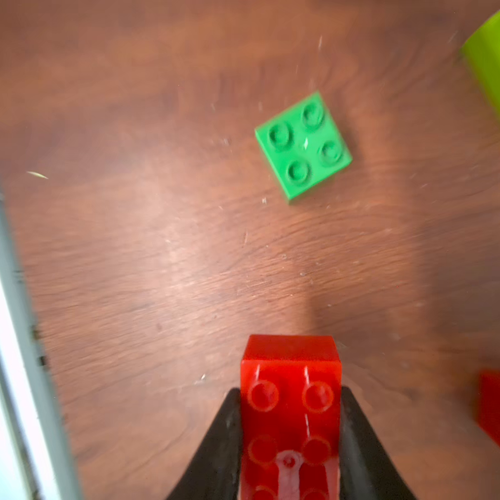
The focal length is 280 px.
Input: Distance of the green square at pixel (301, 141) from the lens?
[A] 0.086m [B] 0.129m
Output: B
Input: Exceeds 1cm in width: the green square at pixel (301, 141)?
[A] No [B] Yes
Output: B
